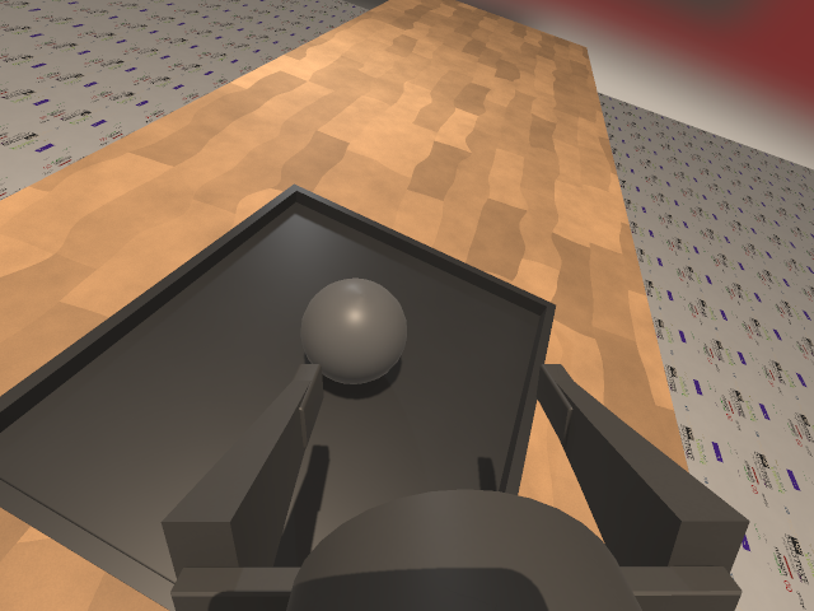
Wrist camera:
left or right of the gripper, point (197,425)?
Point (197,425)? left.
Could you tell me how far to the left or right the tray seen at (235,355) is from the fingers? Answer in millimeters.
Best guess: 121 millimeters to the left.
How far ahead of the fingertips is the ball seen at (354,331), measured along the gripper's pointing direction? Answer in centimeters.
6.4 centimeters forward.
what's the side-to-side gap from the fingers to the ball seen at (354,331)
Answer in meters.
About 0.039 meters to the left.
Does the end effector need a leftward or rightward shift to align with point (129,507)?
That's left.
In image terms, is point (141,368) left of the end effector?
Yes
